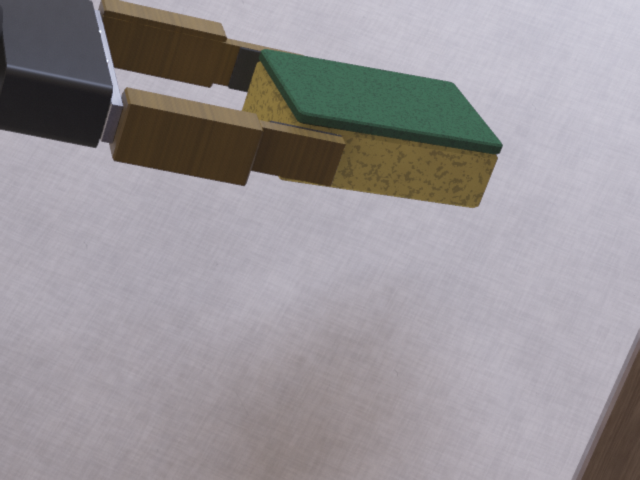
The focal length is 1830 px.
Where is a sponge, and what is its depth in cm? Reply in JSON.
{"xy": [382, 126], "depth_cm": 87.1}
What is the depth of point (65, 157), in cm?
103.8
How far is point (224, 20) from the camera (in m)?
1.085
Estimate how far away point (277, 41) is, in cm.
107.6
